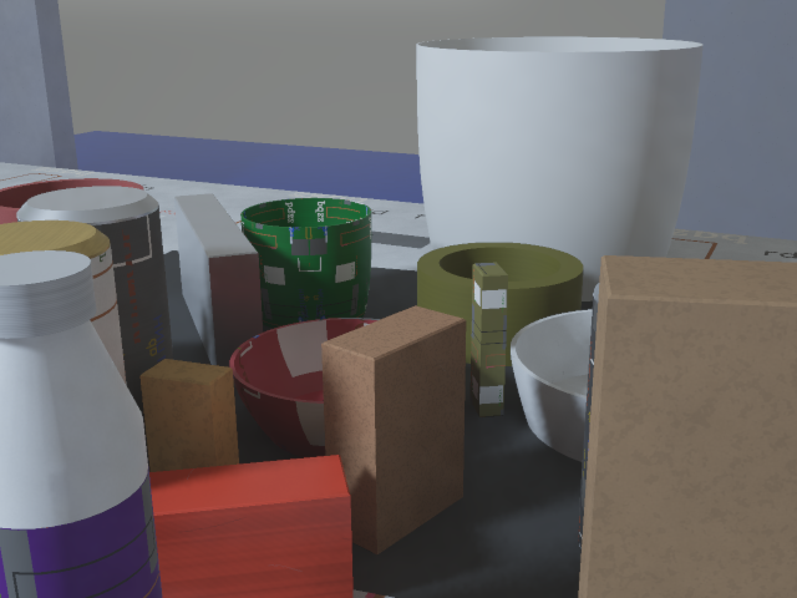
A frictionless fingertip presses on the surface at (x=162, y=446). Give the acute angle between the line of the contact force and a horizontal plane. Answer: 0 degrees
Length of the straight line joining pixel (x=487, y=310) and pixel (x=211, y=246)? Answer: 16.7 centimetres
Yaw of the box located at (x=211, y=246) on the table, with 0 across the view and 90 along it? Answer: 70 degrees
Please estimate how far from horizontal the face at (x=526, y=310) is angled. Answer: 90 degrees
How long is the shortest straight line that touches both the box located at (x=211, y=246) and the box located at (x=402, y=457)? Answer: 14.7 centimetres
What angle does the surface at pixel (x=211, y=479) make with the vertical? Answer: 90 degrees
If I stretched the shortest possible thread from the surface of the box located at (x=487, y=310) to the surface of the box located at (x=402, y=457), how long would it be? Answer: 7.0 centimetres
